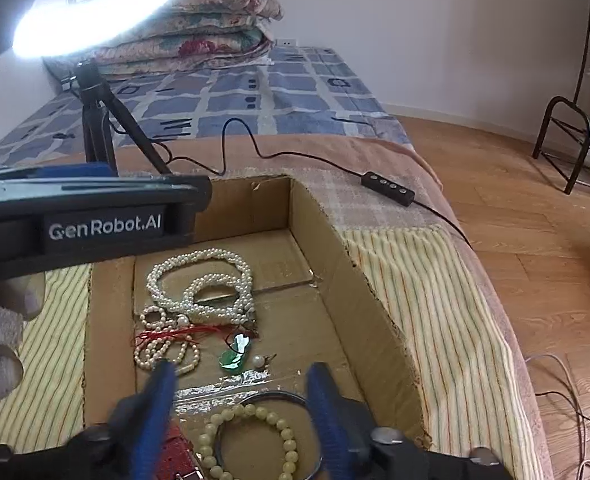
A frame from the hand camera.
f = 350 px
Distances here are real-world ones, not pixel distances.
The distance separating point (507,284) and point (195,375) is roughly 85cm.
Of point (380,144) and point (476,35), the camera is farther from point (476,35).
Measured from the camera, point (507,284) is 79cm away.
